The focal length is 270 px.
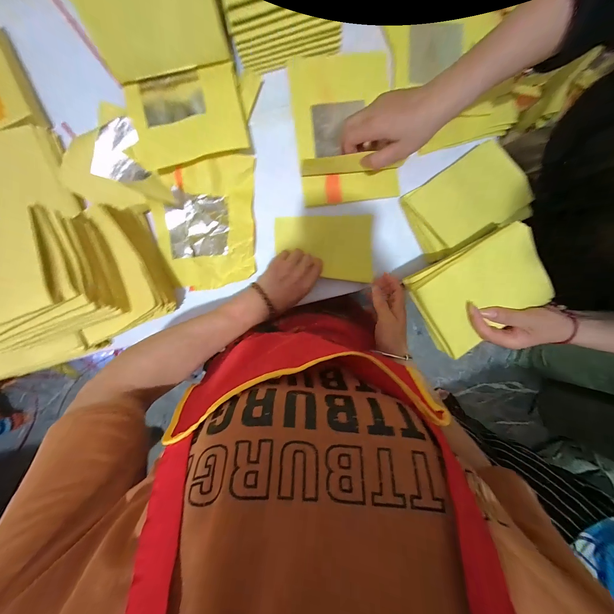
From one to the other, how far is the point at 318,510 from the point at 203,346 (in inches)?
9.36

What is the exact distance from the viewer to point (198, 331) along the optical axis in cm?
32.8

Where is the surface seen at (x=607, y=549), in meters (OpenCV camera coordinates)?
(0.548, 0.442, 0.485)

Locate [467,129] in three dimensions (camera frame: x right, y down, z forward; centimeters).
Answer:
(26.8, -29.6, 44.4)

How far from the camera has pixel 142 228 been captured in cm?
43.0

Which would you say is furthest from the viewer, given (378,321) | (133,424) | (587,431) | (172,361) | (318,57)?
(587,431)

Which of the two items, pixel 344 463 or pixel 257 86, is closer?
pixel 344 463

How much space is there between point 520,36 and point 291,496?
0.476 meters

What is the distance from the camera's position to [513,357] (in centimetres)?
138.9

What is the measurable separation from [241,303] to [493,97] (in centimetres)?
52.4

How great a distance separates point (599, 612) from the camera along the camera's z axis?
141 millimetres

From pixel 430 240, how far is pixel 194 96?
415 mm

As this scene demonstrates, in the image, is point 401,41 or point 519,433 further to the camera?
point 519,433

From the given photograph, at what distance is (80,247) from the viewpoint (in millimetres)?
319

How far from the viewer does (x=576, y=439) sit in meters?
1.395

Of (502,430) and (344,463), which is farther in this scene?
(502,430)

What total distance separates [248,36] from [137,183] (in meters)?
0.274

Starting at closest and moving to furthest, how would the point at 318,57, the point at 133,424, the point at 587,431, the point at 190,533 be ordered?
the point at 190,533 < the point at 133,424 < the point at 318,57 < the point at 587,431

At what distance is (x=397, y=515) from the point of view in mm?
148

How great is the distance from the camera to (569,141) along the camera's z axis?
36.3 cm

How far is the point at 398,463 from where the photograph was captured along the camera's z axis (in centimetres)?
16.4

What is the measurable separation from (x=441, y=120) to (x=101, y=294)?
18.80 inches

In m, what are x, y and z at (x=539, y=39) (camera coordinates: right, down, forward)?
(0.244, -0.281, 0.278)
